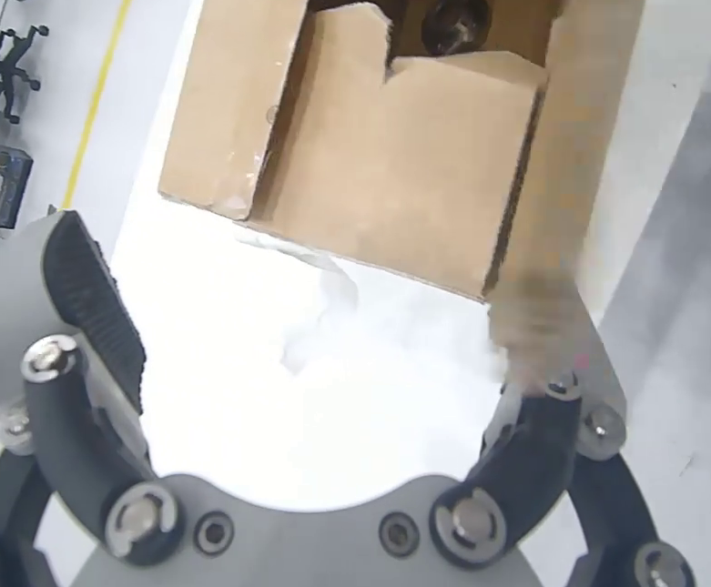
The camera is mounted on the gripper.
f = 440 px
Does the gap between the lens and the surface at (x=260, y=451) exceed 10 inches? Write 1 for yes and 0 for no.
1
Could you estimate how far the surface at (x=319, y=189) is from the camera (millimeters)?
209 millimeters.
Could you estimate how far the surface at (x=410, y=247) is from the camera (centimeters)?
18.3 centimeters.
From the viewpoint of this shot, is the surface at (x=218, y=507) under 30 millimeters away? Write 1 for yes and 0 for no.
0
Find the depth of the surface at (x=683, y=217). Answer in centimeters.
75.4 centimeters.
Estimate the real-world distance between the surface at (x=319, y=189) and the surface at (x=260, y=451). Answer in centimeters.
32.9 centimeters.
